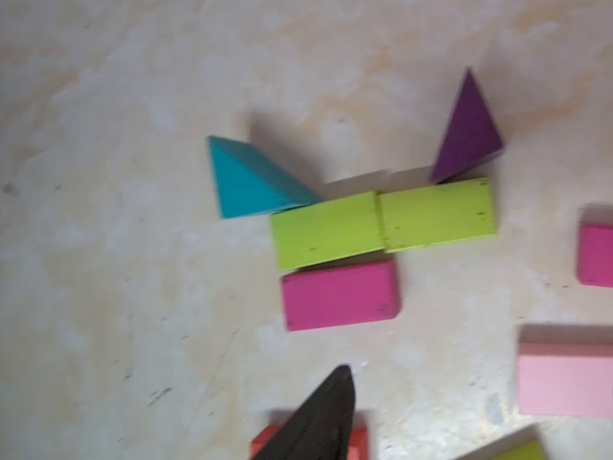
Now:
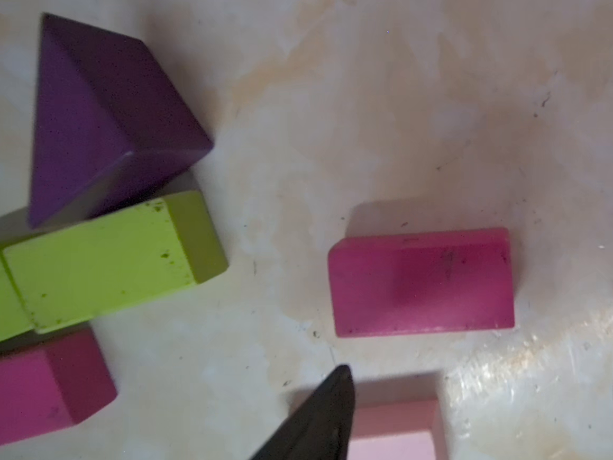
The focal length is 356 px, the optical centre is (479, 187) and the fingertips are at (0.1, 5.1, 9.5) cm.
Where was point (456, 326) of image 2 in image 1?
out of view
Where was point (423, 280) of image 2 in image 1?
out of view
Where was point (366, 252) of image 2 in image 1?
[611, 230]
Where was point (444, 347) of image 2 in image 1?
out of view
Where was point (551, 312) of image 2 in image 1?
out of view
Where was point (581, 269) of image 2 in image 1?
out of view
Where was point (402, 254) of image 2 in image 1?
out of view
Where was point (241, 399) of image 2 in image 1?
[486, 324]
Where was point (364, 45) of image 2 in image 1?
[612, 103]
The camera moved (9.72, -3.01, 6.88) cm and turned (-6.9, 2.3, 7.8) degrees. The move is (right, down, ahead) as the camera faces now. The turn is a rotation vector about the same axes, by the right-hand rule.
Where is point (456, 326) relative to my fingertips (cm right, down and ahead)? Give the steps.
Same point in image 1: out of view, so can't triangulate
Estimated depth ~ 11.9 cm
Right of the camera ~ -0.8 cm
Down from the camera ~ 4.3 cm
Offset = (right, down, depth) - fingertips = (-0.8, 4.3, 11.9) - (0.1, 5.1, 9.5) = (-0.9, -0.8, 2.4) cm
If I closed now, would that point be between the fingertips? no
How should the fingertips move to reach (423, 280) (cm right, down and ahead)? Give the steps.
Same point in image 1: out of view, so can't triangulate
Estimated depth ~ 11.7 cm
Right of the camera ~ -1.9 cm
Down from the camera ~ 2.8 cm
Offset = (right, down, depth) - fingertips = (-1.9, 2.8, 11.7) - (0.1, 5.1, 9.5) = (-2.0, -2.3, 2.2) cm
If I closed now, would that point be between the fingertips? no
